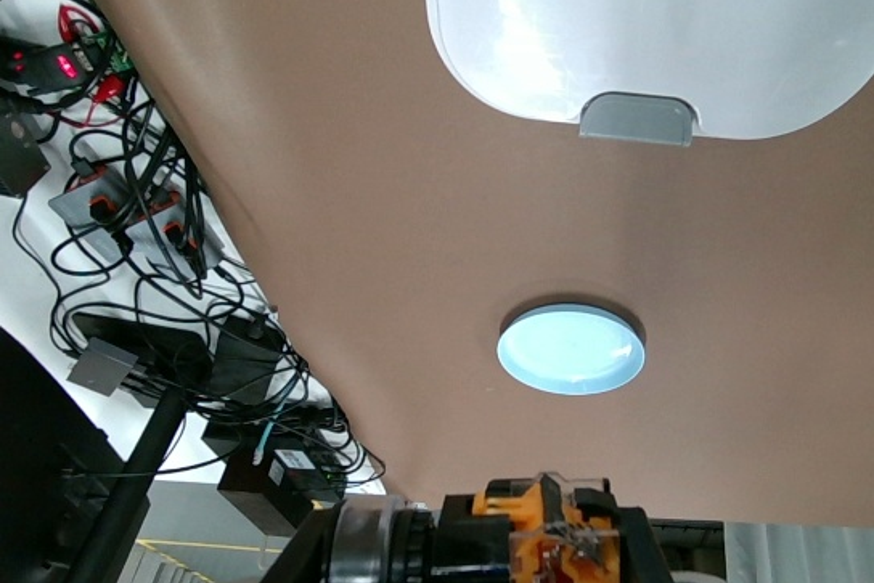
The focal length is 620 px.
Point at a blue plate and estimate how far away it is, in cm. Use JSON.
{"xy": [571, 347], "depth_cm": 77.9}
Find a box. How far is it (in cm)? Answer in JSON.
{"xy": [693, 12], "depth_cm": 29.8}
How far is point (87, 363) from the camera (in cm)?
86.9
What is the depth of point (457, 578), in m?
0.13
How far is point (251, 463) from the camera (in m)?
1.04
